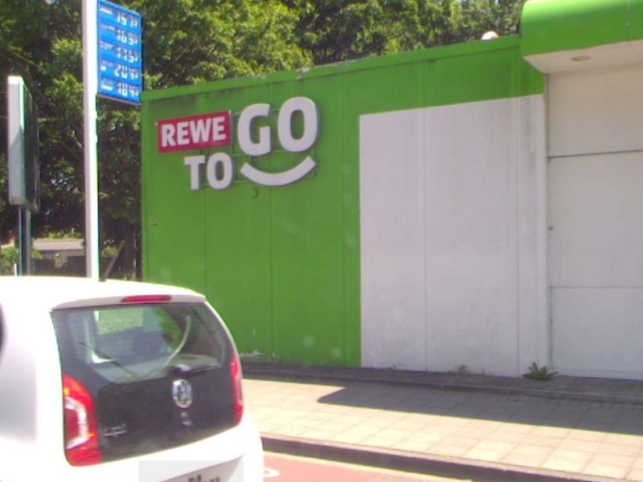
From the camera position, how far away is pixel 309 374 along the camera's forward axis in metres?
9.70

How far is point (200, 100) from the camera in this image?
1123cm

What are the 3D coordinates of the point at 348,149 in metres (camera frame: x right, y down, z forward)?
(0.33, -1.12, 10.08)

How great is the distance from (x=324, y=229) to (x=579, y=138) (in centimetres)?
324

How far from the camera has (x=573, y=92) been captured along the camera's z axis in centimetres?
899

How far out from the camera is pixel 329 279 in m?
10.2

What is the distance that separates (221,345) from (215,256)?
23.1ft

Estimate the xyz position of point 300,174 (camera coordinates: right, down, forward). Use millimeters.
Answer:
(-293, -824, 10296)

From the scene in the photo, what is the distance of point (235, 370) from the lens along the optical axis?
13.5 feet

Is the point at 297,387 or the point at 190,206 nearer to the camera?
the point at 297,387

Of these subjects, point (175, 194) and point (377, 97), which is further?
point (175, 194)

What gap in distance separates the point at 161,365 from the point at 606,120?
6691mm

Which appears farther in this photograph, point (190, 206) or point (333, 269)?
point (190, 206)

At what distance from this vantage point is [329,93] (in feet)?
33.6

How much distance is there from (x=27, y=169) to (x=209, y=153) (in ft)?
28.8

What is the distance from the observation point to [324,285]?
1024cm

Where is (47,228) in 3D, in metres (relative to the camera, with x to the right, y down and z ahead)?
(-9.76, -0.41, 27.67)

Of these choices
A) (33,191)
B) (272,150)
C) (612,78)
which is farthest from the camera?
(33,191)

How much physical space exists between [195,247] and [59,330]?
8012 millimetres

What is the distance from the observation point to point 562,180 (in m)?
9.05

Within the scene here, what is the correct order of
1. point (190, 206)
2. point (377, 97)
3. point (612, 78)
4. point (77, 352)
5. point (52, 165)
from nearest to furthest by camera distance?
point (77, 352)
point (612, 78)
point (377, 97)
point (190, 206)
point (52, 165)

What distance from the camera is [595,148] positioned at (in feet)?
29.0

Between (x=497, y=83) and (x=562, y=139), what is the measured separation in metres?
0.96
